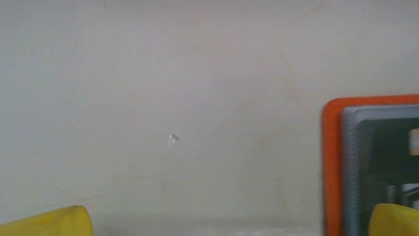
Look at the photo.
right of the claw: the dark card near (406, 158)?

Yes.

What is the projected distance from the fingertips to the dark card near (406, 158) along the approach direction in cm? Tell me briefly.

2.9 cm more.

